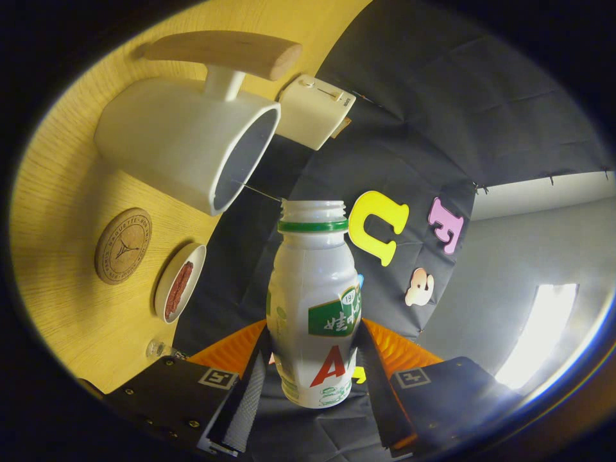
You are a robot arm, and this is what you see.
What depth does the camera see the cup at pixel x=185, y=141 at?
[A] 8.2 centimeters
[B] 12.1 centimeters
[A]

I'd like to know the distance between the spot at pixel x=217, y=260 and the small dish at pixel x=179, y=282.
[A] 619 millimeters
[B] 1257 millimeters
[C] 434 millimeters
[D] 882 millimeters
[C]

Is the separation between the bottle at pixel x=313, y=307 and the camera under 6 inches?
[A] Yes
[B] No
[A]

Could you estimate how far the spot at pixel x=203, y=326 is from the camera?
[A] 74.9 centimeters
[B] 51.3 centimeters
[A]

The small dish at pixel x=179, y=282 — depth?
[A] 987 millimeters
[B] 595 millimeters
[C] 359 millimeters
[C]

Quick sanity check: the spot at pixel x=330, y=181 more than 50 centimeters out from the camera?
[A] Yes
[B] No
[A]

